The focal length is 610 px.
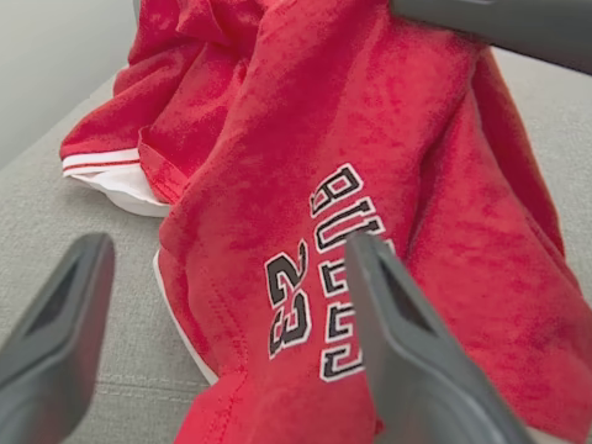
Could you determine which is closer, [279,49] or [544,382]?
[544,382]

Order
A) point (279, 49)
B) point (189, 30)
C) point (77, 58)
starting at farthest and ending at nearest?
point (77, 58), point (189, 30), point (279, 49)

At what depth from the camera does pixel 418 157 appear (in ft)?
0.556

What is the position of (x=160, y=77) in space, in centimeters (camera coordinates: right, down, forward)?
(-8.5, -9.1, 37.2)

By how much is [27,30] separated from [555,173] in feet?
2.762

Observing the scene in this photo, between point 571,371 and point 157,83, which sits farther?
point 157,83

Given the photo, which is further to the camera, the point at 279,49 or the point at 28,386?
the point at 279,49

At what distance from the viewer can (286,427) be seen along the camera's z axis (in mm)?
176

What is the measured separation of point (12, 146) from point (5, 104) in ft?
0.214

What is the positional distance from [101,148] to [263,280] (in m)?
0.232

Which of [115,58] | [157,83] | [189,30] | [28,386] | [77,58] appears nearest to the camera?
[28,386]

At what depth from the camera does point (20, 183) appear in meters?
0.447

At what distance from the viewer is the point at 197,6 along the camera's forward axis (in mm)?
328

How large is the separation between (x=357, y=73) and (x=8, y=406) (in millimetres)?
139

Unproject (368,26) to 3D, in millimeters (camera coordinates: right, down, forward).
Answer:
(21, -57, 178)

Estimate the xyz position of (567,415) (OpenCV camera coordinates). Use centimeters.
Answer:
(6.8, 4.8, 15.7)

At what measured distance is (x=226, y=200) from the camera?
0.204 m

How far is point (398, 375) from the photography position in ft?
0.265

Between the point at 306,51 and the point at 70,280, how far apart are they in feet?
0.380

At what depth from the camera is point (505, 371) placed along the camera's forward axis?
0.158 m

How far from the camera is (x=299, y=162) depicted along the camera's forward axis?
0.195 m

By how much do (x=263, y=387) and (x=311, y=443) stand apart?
0.023 metres

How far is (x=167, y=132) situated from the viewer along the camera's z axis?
36.3 cm
